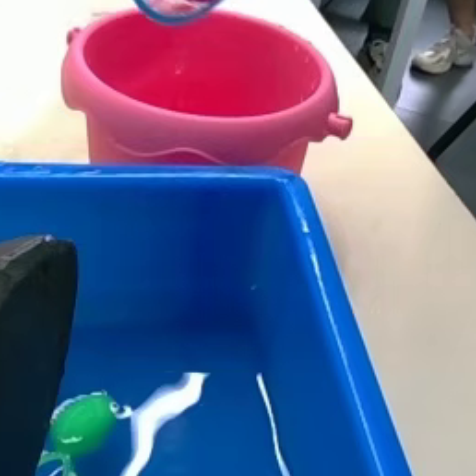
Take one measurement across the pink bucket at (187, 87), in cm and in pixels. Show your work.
Physical size ~ 10.5 cm
Opposite edges: (62, 82), (337, 95)
Size in pixels = sqrt((337 - 62)**2 + (95 - 82)**2) = 275 px
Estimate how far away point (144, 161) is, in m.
0.265
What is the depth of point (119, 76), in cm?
32.8
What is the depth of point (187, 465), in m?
0.226
